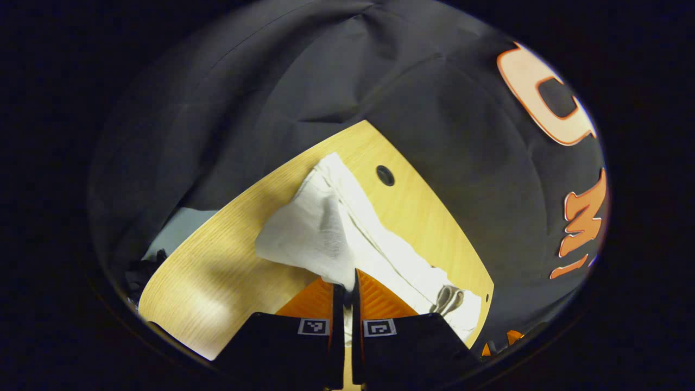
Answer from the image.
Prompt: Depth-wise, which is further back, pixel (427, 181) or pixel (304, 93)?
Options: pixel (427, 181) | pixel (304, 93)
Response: pixel (427, 181)

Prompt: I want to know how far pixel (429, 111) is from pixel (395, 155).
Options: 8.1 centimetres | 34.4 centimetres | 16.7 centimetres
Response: 16.7 centimetres

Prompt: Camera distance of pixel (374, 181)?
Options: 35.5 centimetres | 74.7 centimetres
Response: 35.5 centimetres

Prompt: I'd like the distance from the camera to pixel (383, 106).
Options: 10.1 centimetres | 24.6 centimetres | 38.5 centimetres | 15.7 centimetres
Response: 38.5 centimetres

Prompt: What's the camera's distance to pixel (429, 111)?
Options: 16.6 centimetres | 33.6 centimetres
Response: 33.6 centimetres

